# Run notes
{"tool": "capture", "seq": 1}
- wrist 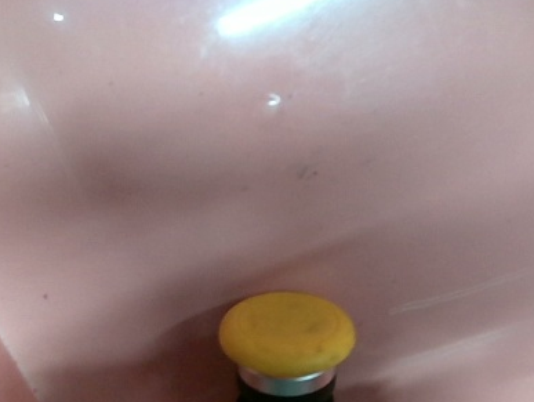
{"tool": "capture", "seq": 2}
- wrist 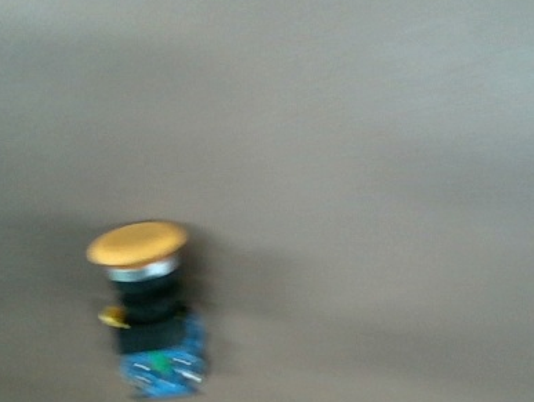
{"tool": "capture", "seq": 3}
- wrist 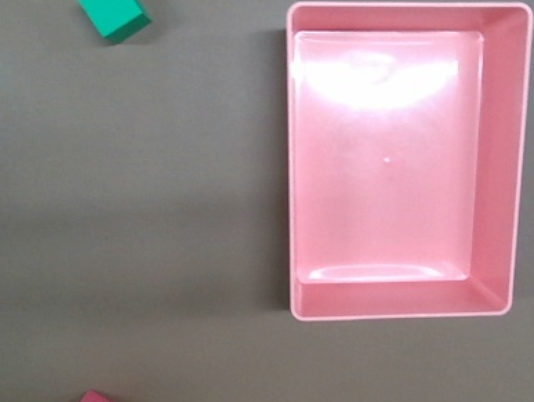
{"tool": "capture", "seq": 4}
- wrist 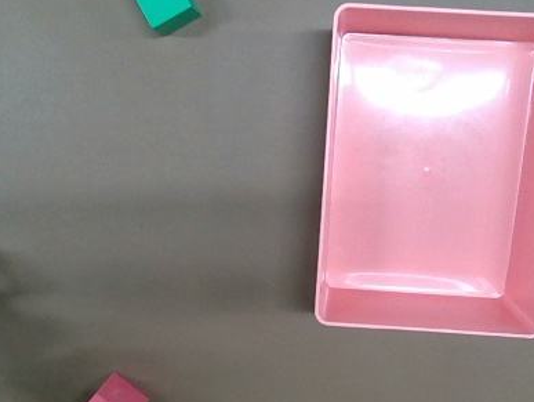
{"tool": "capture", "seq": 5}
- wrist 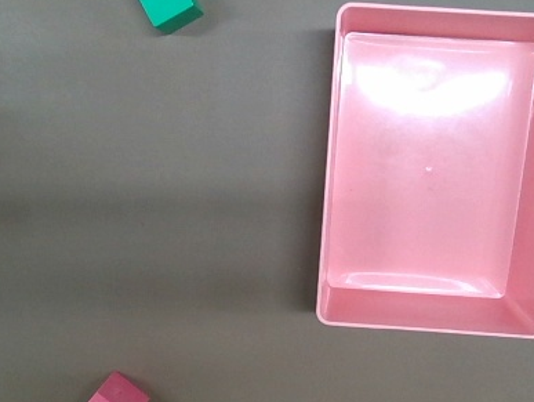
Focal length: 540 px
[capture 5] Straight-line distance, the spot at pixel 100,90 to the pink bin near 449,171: 42 centimeters.
